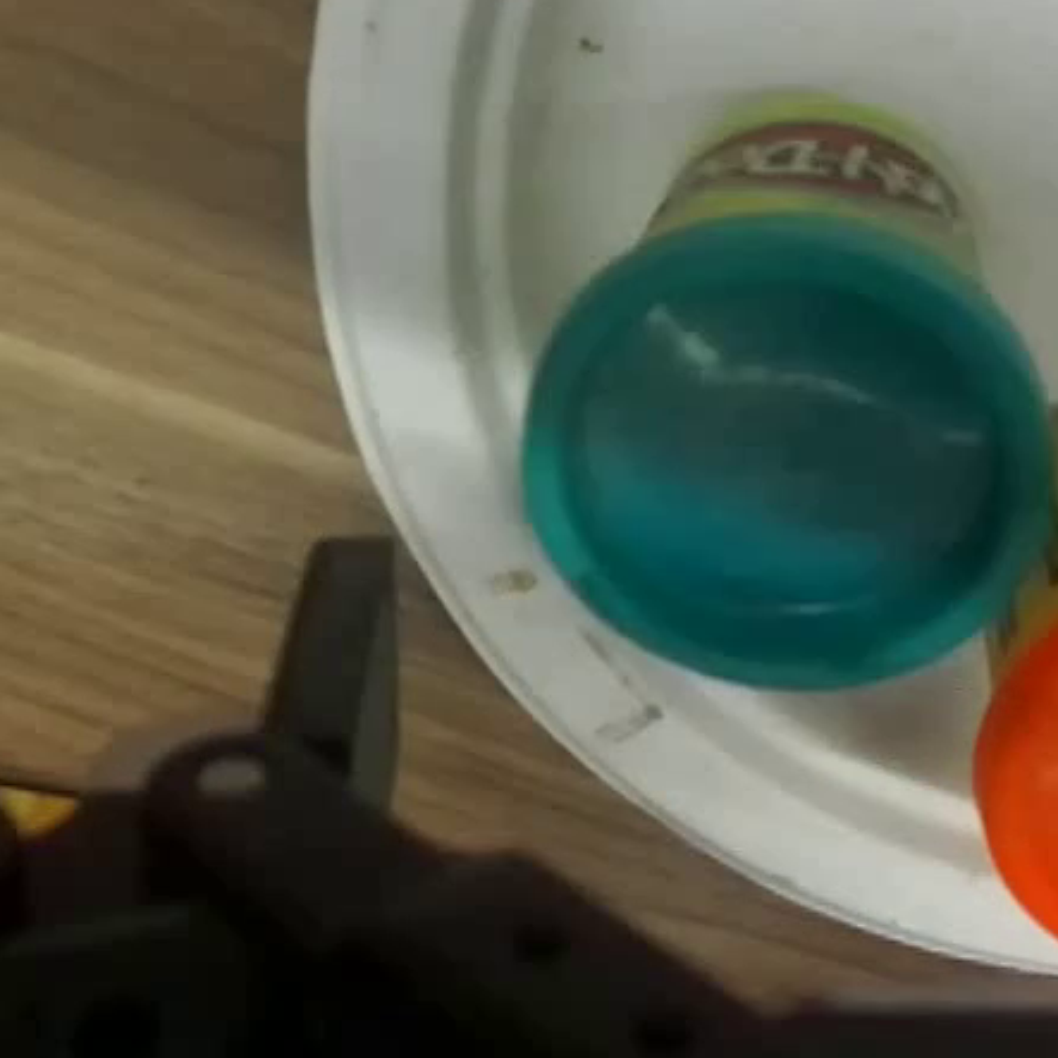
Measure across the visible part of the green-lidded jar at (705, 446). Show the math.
Physical span ~ 4.9 cm
Opposite edges: (531, 523), (1005, 314)
Span in pixels = sqrt((1005 - 531)**2 + (523 - 314)**2) = 518 px
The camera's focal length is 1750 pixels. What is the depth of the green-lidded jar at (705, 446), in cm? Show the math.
Distance = focal length * physical span / span in pixels = 1750 * 4.9 / 518 = 16.6 cm
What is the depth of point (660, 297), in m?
0.161
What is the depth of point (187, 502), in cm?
24.1
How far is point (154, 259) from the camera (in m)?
0.225
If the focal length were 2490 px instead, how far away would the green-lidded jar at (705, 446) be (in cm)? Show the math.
Distance = focal length * physical span / span in pixels = 2490 * 4.9 / 518 = 23.6 cm
